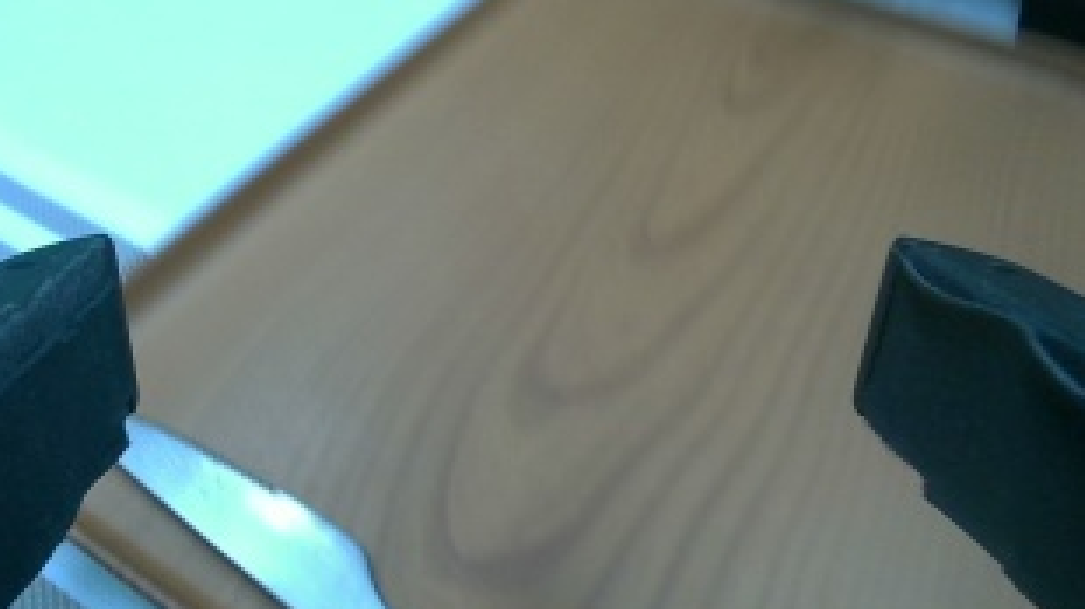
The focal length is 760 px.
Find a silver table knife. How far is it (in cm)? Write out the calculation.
Position in the image: (264, 530)
Edges: (280, 601), (337, 531)
Apparent size = √((337 - 280)² + (601 - 531)²) = 90 px
Physical size ≈ 2.0 cm
Depth = focal length × physical size / apparent size = 760 × 2.0 / 90 = 16.9 cm
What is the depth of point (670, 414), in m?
0.21
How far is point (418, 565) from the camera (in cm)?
18.0
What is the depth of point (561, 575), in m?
0.18
